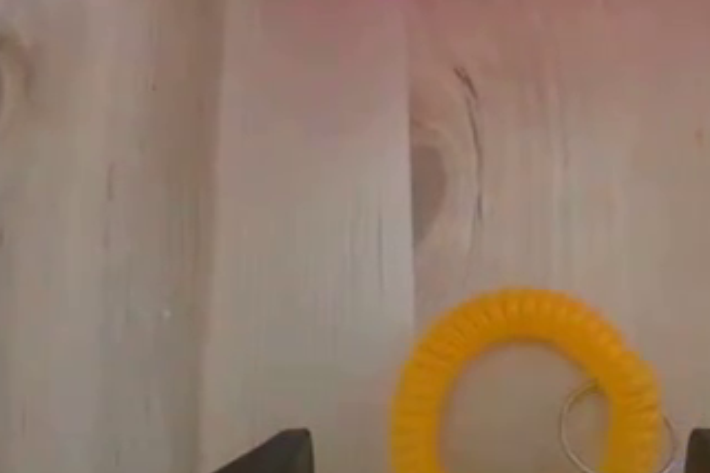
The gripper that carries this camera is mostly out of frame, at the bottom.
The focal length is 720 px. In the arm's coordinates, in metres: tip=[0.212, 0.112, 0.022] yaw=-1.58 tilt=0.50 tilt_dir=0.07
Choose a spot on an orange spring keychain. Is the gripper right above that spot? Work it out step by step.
Orange spring keychain: pixel (509, 416)
Going straight down, the gripper lands at: (497, 457)
Offset right in the picture ≈ 0.003 m
Offset up in the picture ≈ 0.008 m
Picture right, in the arm's axes = (cos(yaw), sin(yaw)) = (cos(-1.58), sin(-1.58)) = (-0.009, -1.000)
Picture up, in the arm's axes = (-sin(yaw), cos(yaw)) = (1.000, -0.009)
Move = offset right × picture right + offset up × picture up = 0.003 × (-0.009, -1.000) + 0.008 × (1.000, -0.009) = (0.008, -0.003) m
Target = tip + move = (0.212, 0.112) + (0.008, -0.003) = (0.220, 0.109) m
Distance to move = √(0.008² + (-0.003)²) = 0.009 m
Lined up (within 0.02 m)? 0.009 < 0.02, so yes
